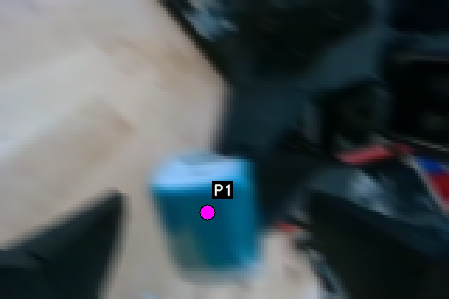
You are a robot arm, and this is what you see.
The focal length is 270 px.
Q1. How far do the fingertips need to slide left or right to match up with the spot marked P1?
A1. Lining my fingers up with the spot marked P1 takes a sideways move of 0.2 in to the left.

